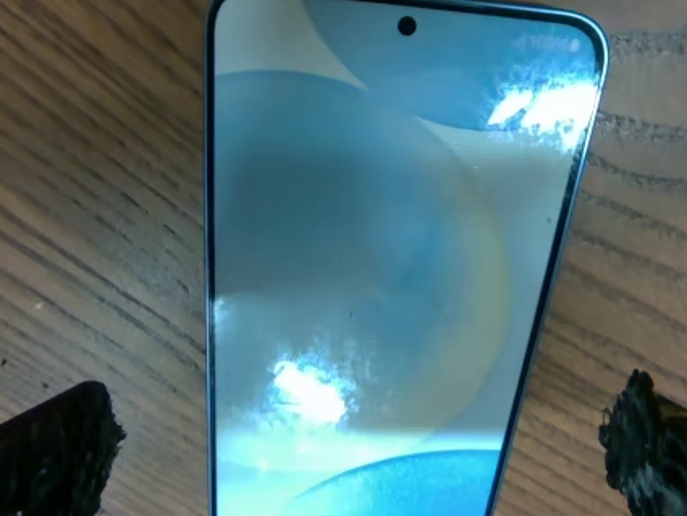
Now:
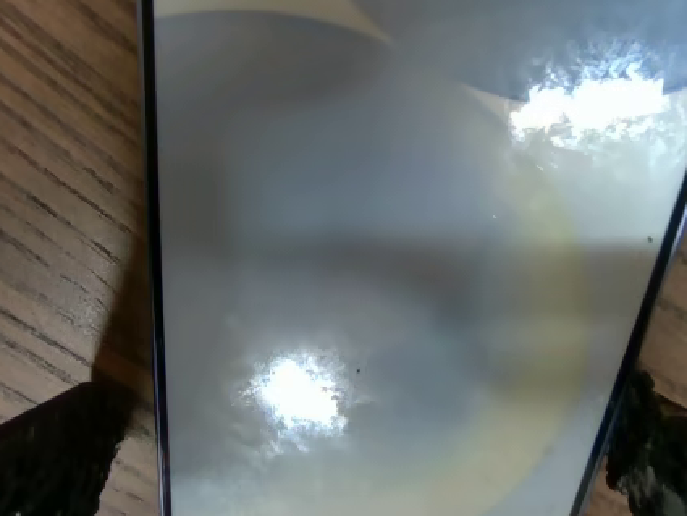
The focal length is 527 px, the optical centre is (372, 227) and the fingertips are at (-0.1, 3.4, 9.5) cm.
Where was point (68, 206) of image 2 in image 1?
[147, 199]
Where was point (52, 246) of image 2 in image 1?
[135, 228]
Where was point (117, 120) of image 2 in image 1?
[183, 140]
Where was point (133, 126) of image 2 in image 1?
[194, 145]
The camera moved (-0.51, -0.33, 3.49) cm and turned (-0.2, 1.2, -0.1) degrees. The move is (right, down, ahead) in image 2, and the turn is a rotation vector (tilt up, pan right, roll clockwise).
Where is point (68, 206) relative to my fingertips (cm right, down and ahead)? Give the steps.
Match in image 1: (147, 199)
Lens distortion: small
With the camera's turn undone = (147, 199) rotated by (0.2, -1.2, 0.1) degrees = (134, 196)
Parallax in x = 134 - 68 = 66 px
Pixels from centre = 134 - 372 = -238 px
Depth = (focal length * move right - pixels from centre * move ahead) / parallax = (527 * (-0.51) - (-238) * 3.49) / 66 = (-268.77 - (-830.62)) / 66 = 561.85 / 66 = 8.5 cm
Right of the camera = (x - centre x) * depth / focal length = (68 - 372) * 8.5 / 527 = -4.9 cm
Down from the camera = (y - centre y) * depth / focal length = (206 - 227) * 8.5 / 527 = -0.3 cm
From the fingertips = (right, down, depth) - fingertips = (-4.9, -0.3, 8.5) - (-0.1, 3.4, 9.5) = (-4.8, -3.7, -1.0) cm
Between the fingers? no
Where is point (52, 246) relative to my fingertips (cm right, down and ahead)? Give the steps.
Match in image 1: (135, 228)
Lens distortion: small
With the camera's turn undone = (135, 228) rotated by (0.2, -1.2, 0.1) degrees = (122, 226)
Parallax in x = 122 - 52 = 70 px
Pixels from centre = 122 - 372 = -250 px
Depth = (focal length * move right - pixels from centre * move ahead) / parallax = (527 * (-0.51) - (-250) * 3.49) / 70 = (-268.77 - (-872.5)) / 70 = 603.73 / 70 = 8.6 cm
Right of the camera = (x - centre x) * depth / focal length = (52 - 372) * 8.6 / 527 = -5.2 cm
Down from the camera = (y - centre y) * depth / focal length = (246 - 227) * 8.6 / 527 = 0.3 cm
From the fingertips = (right, down, depth) - fingertips = (-5.2, 0.3, 8.6) - (-0.1, 3.4, 9.5) = (-5.1, -3.1, -0.9) cm
Between the fingers? no
